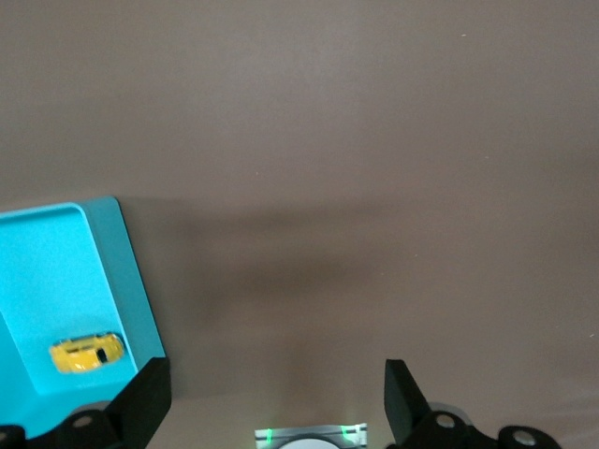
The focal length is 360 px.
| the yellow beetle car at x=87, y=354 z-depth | 53.6 cm |
